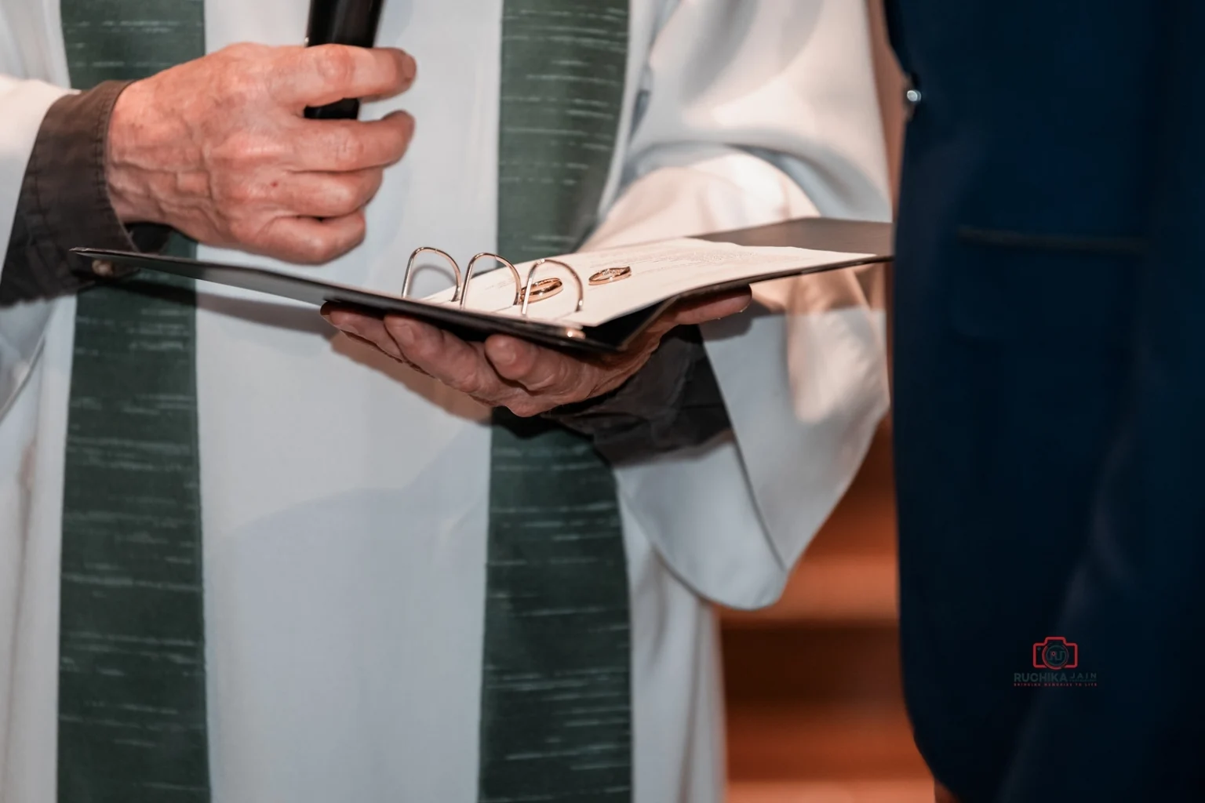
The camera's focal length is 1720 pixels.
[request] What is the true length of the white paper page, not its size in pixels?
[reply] I'd say 21.6 cm.
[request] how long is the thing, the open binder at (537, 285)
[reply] I'd guess 37.0 cm.
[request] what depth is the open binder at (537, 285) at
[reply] About 85.0 cm.
